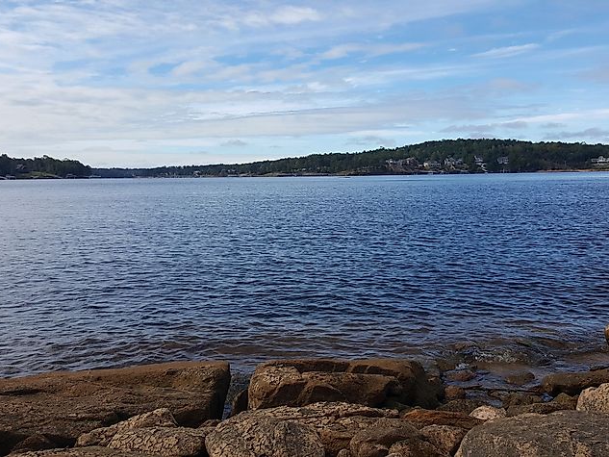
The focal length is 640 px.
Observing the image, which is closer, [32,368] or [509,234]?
[32,368]

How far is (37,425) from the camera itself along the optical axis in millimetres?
10405

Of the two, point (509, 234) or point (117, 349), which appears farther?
point (509, 234)

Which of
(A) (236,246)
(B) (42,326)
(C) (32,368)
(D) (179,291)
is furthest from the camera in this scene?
(A) (236,246)

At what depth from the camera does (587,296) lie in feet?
79.8

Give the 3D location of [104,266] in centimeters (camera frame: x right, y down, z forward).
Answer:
(-1062, 205, 3449)

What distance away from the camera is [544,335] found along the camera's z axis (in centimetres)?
1921

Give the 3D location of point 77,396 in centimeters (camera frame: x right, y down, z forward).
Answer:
(-412, 306, 1181)

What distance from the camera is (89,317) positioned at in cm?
2290

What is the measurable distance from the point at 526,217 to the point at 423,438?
5596 cm

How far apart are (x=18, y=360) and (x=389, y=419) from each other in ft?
41.7

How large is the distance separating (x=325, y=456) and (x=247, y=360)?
9.05 metres

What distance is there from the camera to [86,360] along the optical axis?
60.0ft

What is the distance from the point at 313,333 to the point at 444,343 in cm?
416

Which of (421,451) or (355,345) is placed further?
(355,345)

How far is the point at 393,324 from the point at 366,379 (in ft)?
28.2

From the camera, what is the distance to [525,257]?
114ft

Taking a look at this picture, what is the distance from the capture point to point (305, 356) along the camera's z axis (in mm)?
17930

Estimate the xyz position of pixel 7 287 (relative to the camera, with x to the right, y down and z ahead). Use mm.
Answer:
(-13148, 2603, 28958)

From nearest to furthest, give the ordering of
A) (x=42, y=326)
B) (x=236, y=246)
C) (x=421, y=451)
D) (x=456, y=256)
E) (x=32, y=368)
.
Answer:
(x=421, y=451) → (x=32, y=368) → (x=42, y=326) → (x=456, y=256) → (x=236, y=246)

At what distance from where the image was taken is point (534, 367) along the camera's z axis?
1634 centimetres

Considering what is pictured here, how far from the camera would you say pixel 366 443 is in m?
8.78

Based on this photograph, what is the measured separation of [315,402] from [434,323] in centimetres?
1019
